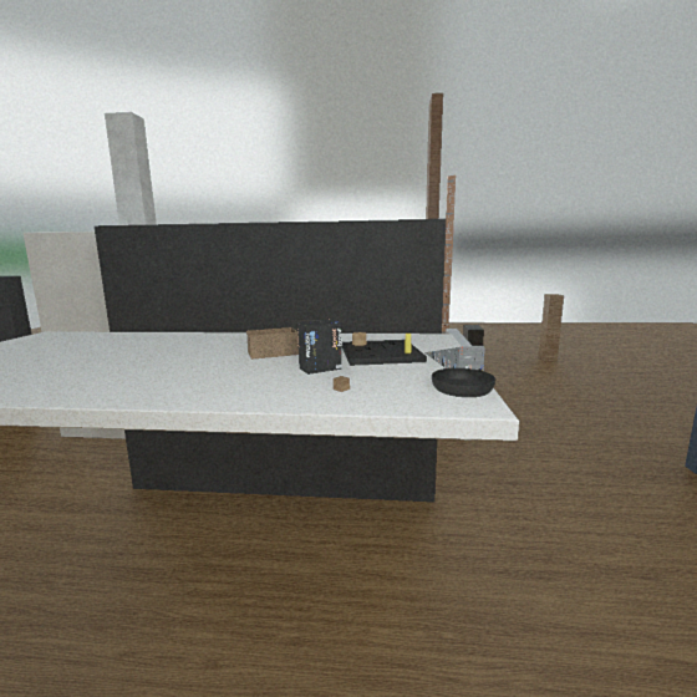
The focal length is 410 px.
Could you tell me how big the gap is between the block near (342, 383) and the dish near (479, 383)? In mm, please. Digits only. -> 128
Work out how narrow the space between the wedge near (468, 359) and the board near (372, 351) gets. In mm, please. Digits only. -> 19
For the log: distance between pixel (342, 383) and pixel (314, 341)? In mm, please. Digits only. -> 122
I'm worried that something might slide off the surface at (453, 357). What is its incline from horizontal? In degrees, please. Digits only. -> 90
